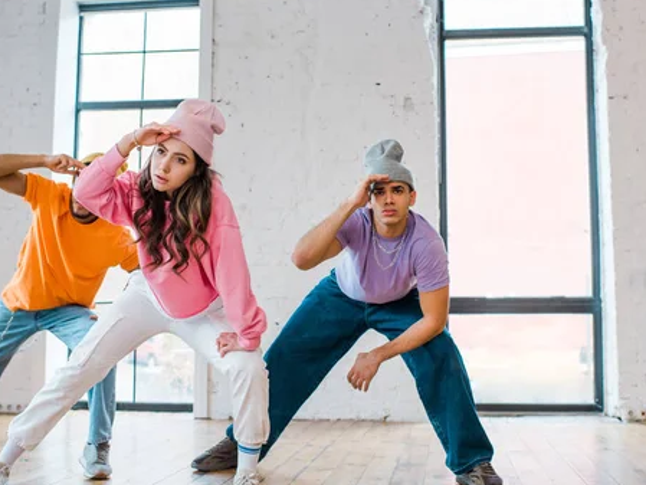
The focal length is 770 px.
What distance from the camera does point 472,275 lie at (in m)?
5.06

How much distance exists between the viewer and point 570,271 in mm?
5035

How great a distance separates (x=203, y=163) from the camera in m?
2.45

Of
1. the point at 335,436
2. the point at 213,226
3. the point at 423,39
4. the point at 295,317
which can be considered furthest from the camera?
the point at 423,39

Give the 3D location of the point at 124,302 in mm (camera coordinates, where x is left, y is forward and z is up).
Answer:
(636, 2475, -194)

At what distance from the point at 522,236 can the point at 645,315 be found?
90 centimetres

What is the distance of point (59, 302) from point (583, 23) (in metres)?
3.86

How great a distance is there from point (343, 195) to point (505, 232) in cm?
112

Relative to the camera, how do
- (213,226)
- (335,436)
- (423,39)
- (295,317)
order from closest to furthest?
(213,226) < (295,317) < (335,436) < (423,39)

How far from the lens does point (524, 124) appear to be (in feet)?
17.0

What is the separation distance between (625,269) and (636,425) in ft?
3.00

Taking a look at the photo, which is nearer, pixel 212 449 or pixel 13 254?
pixel 212 449

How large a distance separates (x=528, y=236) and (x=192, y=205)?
10.6 feet

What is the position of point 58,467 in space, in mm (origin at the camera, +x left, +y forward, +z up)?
(1060, 3088, -898)

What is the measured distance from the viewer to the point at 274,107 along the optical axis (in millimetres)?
4978

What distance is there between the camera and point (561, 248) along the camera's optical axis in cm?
506

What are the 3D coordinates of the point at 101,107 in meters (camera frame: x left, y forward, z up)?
(1.56, 5.43, 0.95)

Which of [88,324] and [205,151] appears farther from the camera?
[88,324]

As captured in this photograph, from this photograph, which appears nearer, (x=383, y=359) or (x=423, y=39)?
(x=383, y=359)

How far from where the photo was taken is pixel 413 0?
196 inches

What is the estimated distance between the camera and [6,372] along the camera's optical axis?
16.4 ft

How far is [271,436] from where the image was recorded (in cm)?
292

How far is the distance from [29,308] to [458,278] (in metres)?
2.86
